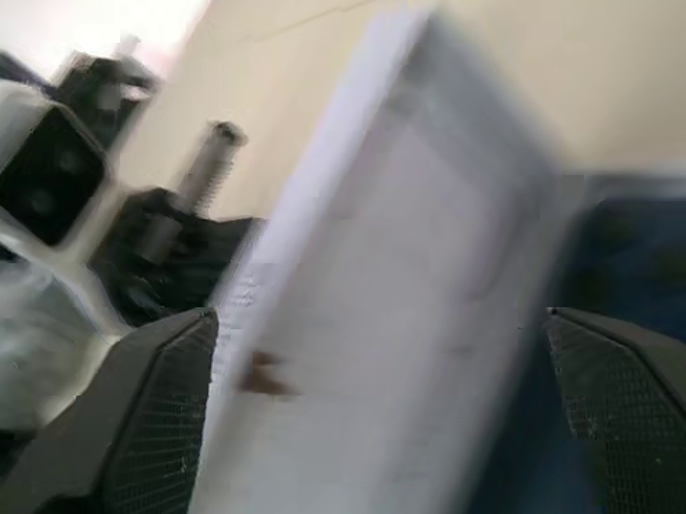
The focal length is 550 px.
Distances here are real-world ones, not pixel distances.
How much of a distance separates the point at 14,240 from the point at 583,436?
0.185m

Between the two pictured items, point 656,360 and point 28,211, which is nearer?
point 656,360

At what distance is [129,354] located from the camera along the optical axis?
0.073m

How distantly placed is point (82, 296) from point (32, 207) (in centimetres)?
4.5

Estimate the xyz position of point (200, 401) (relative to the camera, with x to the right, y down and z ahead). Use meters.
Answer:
(-0.023, 0.024, 0.087)

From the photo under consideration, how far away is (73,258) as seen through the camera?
20.0 cm

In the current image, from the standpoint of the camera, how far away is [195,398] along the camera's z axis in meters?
0.084

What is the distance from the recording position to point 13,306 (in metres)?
0.255

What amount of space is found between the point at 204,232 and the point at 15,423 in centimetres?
15.5

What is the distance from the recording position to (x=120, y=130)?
0.722 ft

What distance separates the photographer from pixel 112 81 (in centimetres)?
22.1

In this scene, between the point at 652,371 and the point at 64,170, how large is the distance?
0.184 meters

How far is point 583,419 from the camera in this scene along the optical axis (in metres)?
0.089

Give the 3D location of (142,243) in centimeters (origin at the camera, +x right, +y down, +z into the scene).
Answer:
(-7.8, -0.5, 21.0)

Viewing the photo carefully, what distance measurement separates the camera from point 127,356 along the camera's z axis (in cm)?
7.3

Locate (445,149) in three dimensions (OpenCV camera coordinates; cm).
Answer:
(3.0, -3.1, 16.1)

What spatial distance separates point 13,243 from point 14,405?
124mm

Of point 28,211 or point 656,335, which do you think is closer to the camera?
point 656,335

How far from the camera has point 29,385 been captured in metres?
0.267
